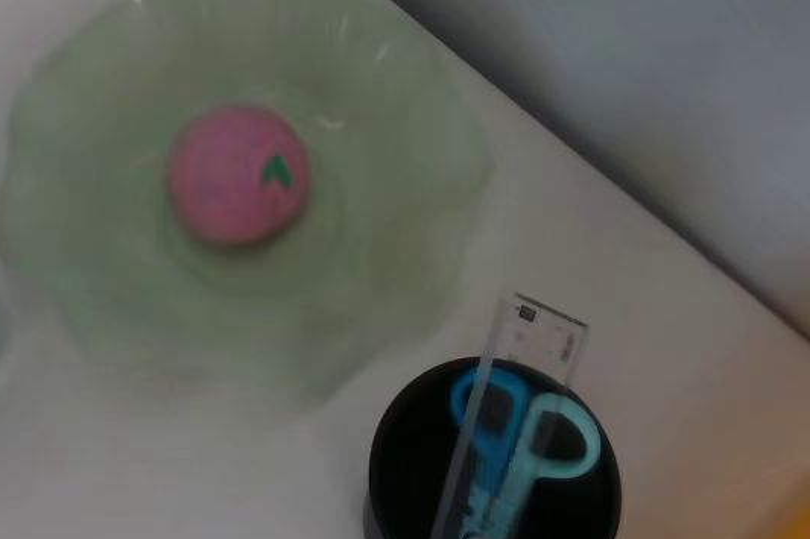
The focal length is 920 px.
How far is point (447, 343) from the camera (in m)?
0.43
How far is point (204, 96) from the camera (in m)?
0.47
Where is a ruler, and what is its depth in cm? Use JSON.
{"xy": [496, 425], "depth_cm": 31.8}
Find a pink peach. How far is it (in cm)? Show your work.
Location: (239, 172)
Opposite edges: (175, 207), (302, 144)
Apparent size = √((302 − 175)² + (207 − 144)²) = 142 px
Real size ≈ 6.5 cm
Distance from the camera = focal length × real size / apparent size = 920 × 6.5 / 142 = 42.1 cm
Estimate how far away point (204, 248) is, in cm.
44.7
